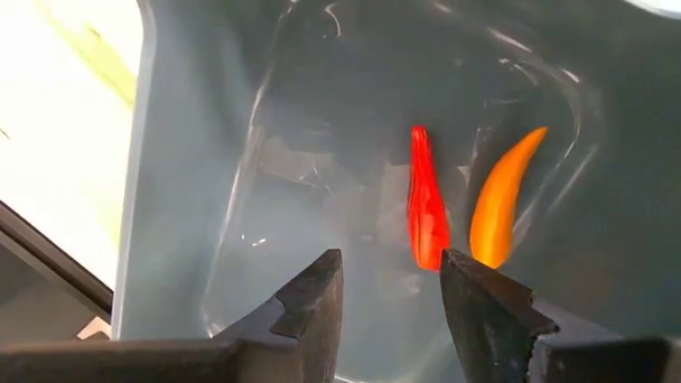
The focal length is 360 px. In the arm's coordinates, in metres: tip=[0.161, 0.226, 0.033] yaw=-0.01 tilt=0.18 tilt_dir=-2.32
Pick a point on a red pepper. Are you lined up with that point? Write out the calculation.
Red pepper: pixel (425, 213)
Spot straight below the gripper: (401, 208)
Gap right in the picture ≈ 0.009 m
Gap up in the picture ≈ 0.004 m
Picture right, in the arm's axes = (cos(yaw), sin(yaw)) = (cos(-0.01), sin(-0.01)) = (1.000, -0.010)
Picture up, in the arm's axes = (-sin(yaw), cos(yaw)) = (0.010, 1.000)
Move = gap right × picture right + gap up × picture up = 0.009 × (1.000, -0.010) + 0.004 × (0.010, 1.000) = (0.009, 0.004) m
New position = tip + move = (0.161, 0.226) + (0.009, 0.004) = (0.170, 0.230) m
Length of the move = √(0.009² + 0.004²) = 0.010 m
Lined up (within 0.02 m)? 0.010 < 0.02, so yes
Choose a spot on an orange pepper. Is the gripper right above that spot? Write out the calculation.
Orange pepper: pixel (502, 195)
Spot straight below the gripper: (401, 208)
Gap right in the picture ≈ 0.035 m
Gap up in the picture ≈ 0.010 m
Picture right, in the arm's axes = (cos(yaw), sin(yaw)) = (cos(-0.01), sin(-0.01)) = (1.000, -0.010)
Picture up, in the arm's axes = (-sin(yaw), cos(yaw)) = (0.010, 1.000)
Move = gap right × picture right + gap up × picture up = 0.035 × (1.000, -0.010) + 0.010 × (0.010, 1.000) = (0.035, 0.010) m
New position = tip + move = (0.161, 0.226) + (0.035, 0.010) = (0.196, 0.236) m
Length of the move = √(0.035² + 0.010²) = 0.036 m
Lined up (within 0.02 m)? 0.036 ≥ 0.02, so no
